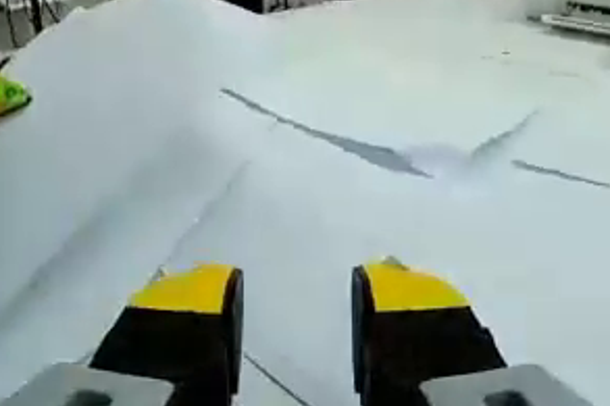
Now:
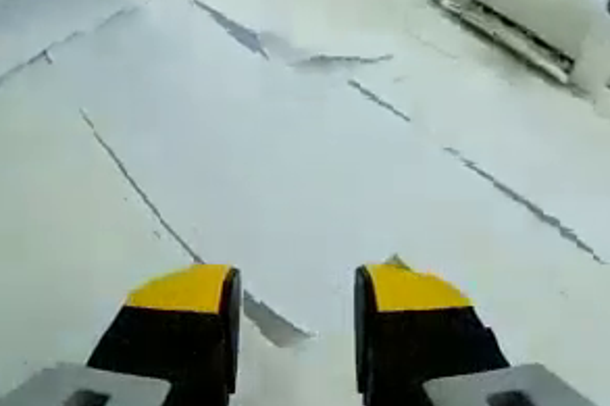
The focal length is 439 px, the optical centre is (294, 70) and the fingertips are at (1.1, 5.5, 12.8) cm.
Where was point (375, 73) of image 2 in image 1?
[532, 139]
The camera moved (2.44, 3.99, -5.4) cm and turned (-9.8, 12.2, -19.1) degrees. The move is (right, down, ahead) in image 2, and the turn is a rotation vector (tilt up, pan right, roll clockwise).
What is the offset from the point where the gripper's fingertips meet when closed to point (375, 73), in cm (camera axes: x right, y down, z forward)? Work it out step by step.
Same point in image 1: (532, 139)
Lens distortion: too large to triangulate
Depth ≈ 37.5 cm
Right of the camera = (x - centre x) * depth / focal length = (375 - 294) * 37.5 / 439 = 6.9 cm
Down from the camera = (y - centre y) * depth / focal length = (73 - 70) * 37.5 / 439 = 0.3 cm
Offset = (right, down, depth) - fingertips = (6.9, 0.3, 37.5) - (1.1, 5.5, 12.8) = (5.8, -5.2, 24.7) cm
If I closed now, would that point be between the fingertips? no
